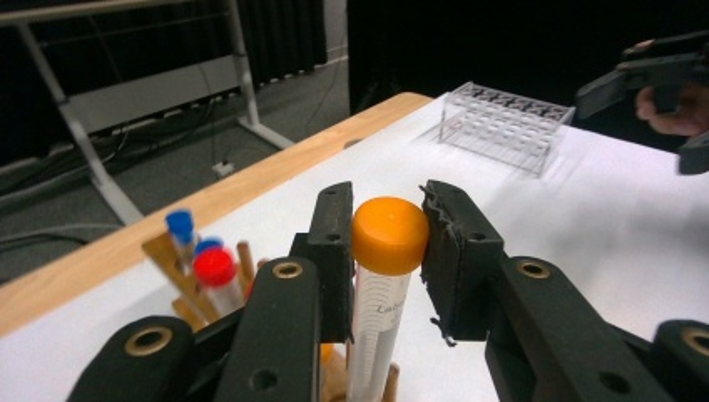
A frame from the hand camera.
- position of the orange-capped vial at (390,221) wrt camera, x right, y down, z forward, units millimeters?
= (9, 5, 94)
